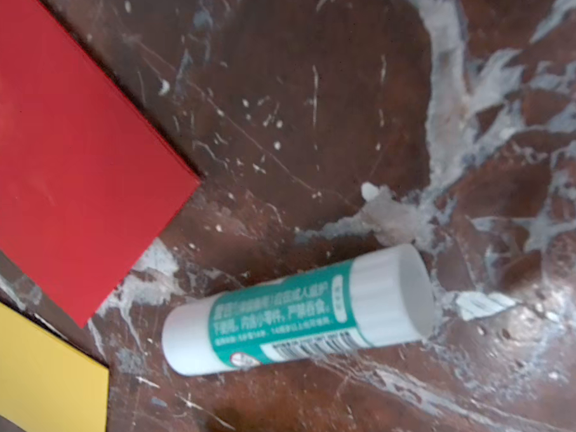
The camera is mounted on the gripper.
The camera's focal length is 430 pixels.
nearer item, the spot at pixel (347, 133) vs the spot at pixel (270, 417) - The spot at pixel (347, 133).
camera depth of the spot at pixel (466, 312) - 0.118 metres.
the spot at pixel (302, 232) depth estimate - 0.132 metres.
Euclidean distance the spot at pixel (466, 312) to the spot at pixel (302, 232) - 0.053 metres.
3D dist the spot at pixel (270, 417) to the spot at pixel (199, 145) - 0.109 metres.
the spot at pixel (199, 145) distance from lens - 0.134 metres.
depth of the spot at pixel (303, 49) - 0.108 metres.
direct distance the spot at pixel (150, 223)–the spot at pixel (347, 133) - 0.079 metres.
